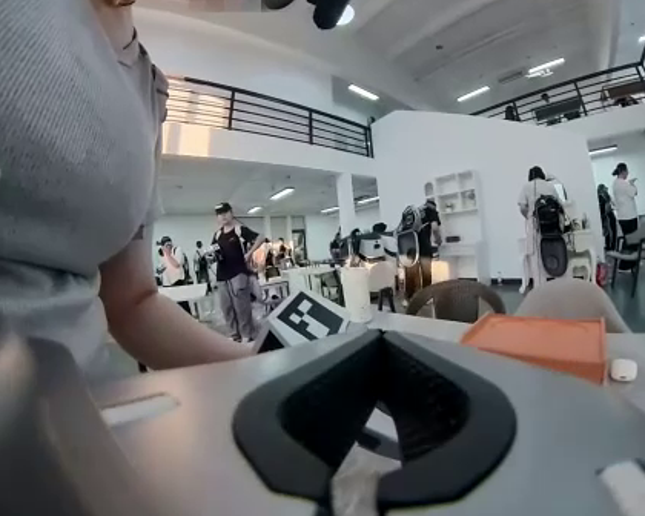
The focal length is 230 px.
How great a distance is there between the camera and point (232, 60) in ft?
10.629

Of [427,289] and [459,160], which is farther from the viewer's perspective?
[459,160]

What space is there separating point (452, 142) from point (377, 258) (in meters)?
2.313

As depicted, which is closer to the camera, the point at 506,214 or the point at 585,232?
the point at 585,232

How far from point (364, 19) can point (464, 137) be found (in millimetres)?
3948

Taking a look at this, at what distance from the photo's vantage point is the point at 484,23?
2.843 metres

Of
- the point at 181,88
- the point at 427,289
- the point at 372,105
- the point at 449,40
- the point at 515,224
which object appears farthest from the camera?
the point at 372,105

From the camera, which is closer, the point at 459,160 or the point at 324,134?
the point at 459,160

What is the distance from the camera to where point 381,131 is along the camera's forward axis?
4.383 meters

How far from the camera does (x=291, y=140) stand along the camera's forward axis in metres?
3.686

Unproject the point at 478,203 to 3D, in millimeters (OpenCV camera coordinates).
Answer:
(2278, -759, 2837)

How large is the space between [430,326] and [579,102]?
5646 mm

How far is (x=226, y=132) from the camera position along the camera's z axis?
125.11 inches

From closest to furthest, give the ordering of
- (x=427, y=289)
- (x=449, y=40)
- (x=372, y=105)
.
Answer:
(x=427, y=289)
(x=449, y=40)
(x=372, y=105)

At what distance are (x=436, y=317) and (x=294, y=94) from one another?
456.5cm

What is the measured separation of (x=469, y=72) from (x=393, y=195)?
512.9 centimetres

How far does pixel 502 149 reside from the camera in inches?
94.19

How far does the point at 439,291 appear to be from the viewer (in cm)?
126.7

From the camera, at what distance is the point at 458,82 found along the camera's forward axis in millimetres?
5137

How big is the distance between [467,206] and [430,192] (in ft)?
2.457

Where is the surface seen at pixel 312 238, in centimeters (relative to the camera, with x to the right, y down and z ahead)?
(-39.4, -72.7, 904.6)

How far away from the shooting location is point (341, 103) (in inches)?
203.56

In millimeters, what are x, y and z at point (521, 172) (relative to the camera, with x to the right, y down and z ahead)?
(2672, -1100, 2254)
